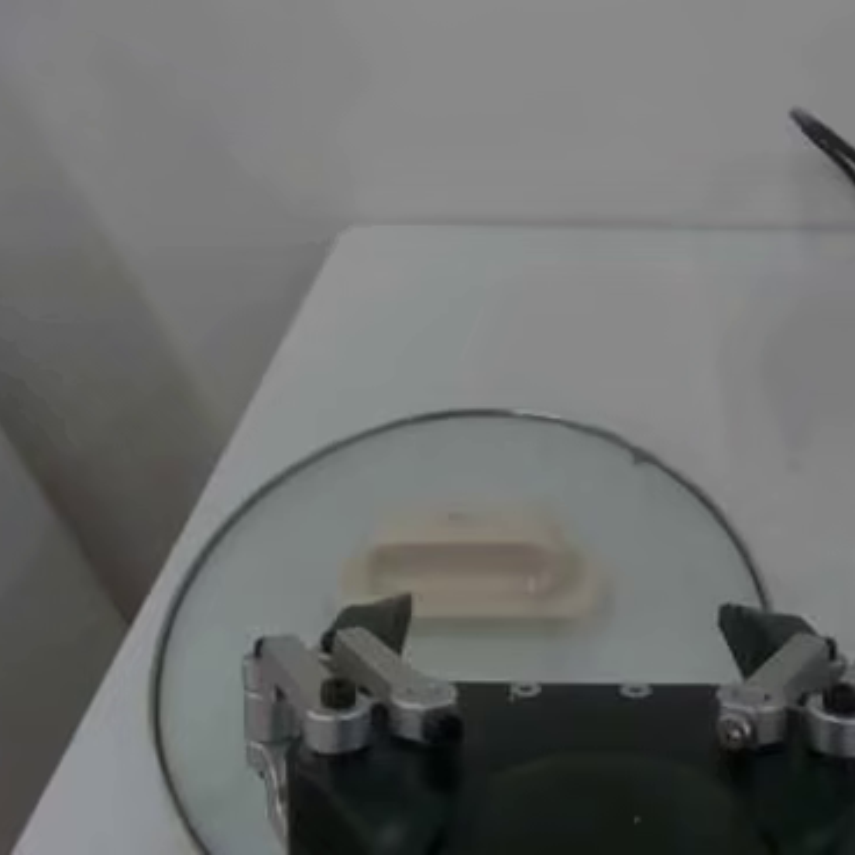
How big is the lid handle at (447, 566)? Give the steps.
Physical size ≈ 11.1 cm
Edges: (345, 566), (598, 566)
Size in pixels = 598 - 345 = 253 px
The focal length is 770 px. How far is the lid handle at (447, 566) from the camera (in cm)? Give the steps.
Depth = focal length · physical size / size in pixels = 770 · 11.1 / 253 = 33.8 cm
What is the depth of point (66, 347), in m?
0.744
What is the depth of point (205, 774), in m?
0.307
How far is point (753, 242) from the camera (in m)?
0.608
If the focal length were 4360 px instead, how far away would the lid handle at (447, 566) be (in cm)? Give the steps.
Depth = focal length · physical size / size in pixels = 4360 · 11.1 / 253 = 191.3 cm
